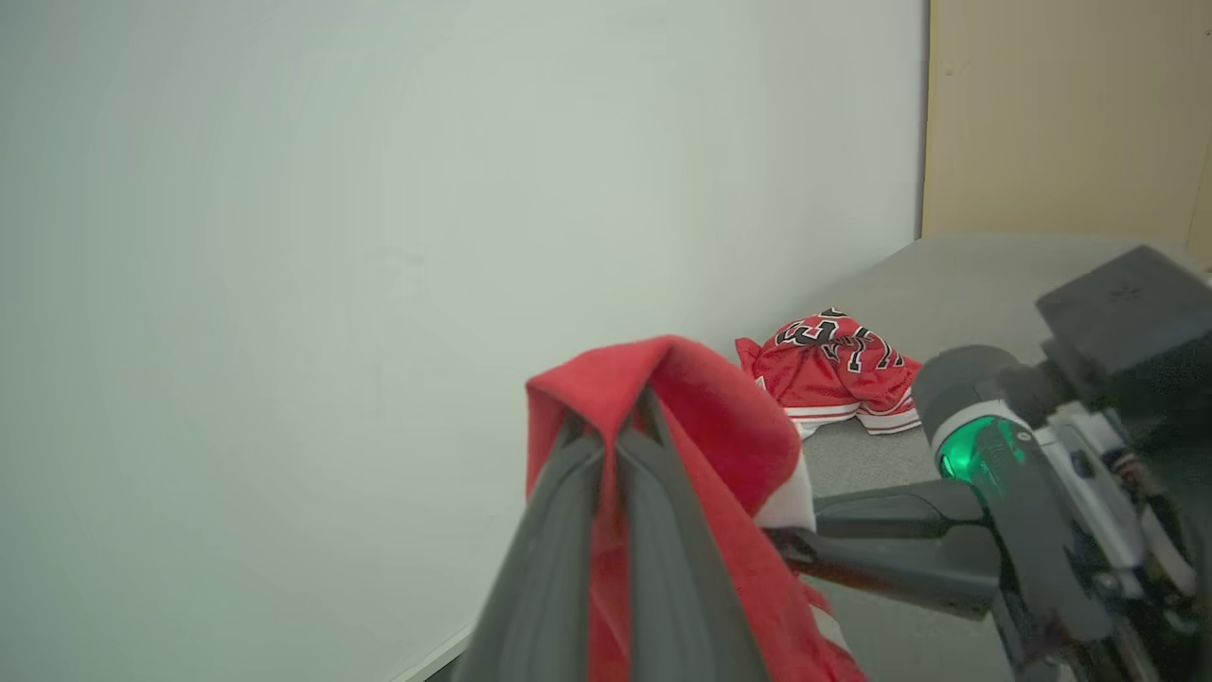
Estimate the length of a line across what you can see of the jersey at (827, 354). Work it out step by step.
Real size ≈ 12.2 cm
Opposite edges: (826, 310), (830, 423)
Size in pixels = sqrt((830 - 826)^2 + (423 - 310)^2) = 113 px
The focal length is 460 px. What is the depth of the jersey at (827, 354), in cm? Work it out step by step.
Depth = focal length * real size / size in pixels = 460 * 12.2 / 113 = 49.7 cm
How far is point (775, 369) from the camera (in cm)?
51.0
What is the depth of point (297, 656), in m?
0.524
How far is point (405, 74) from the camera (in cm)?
48.4
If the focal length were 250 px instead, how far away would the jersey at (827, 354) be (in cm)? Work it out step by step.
Depth = focal length * real size / size in pixels = 250 * 12.2 / 113 = 27.0 cm
